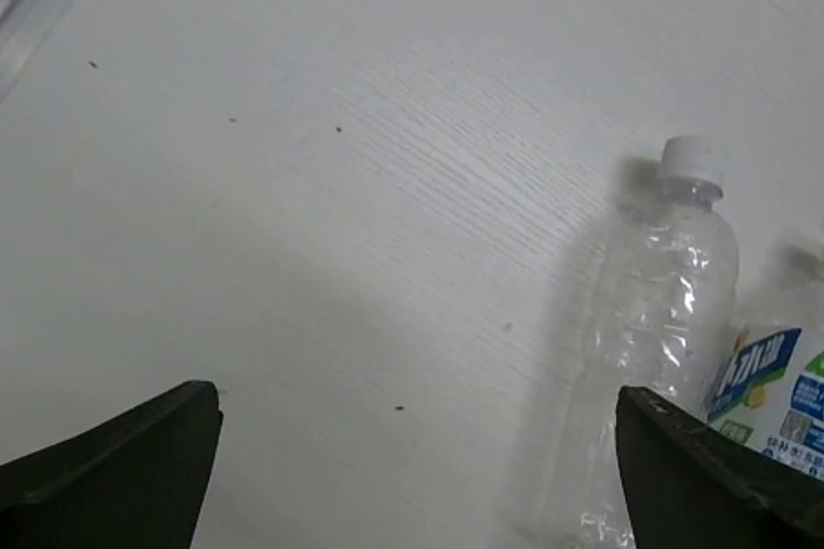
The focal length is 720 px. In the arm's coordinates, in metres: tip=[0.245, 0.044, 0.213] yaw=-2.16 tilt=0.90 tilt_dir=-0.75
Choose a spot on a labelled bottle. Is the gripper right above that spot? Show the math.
Labelled bottle: pixel (803, 394)
Going straight down, the gripper lands at: (352, 355)
Offset right in the image ≈ 0.198 m
Offset up in the image ≈ -0.017 m
Image right, in the arm's axes = (cos(yaw), sin(yaw)) = (cos(-2.16), sin(-2.16)) = (-0.556, -0.831)
Image up, in the arm's axes = (-sin(yaw), cos(yaw)) = (0.831, -0.556)
Move = offset right * image right + offset up * image up = 0.198 * (-0.556, -0.831) + (-0.017) * (0.831, -0.556) = (-0.124, -0.155) m
Goal = tip + move = (0.245, 0.044) + (-0.124, -0.155) = (0.121, -0.111) m
Length of the move = sqrt((-0.124)^2 + (-0.155)^2) = 0.198 m
Lined up (within 0.02 m)? 0.198 >= 0.02, so no
